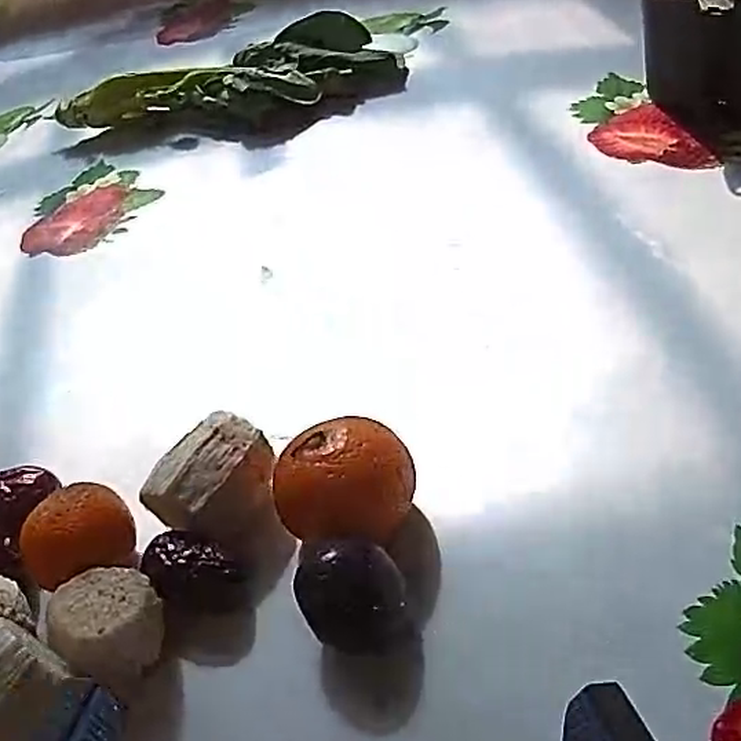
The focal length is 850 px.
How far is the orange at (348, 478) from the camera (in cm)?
21.0
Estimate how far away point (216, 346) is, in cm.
28.6
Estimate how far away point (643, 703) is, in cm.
17.1
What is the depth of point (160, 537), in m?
0.215
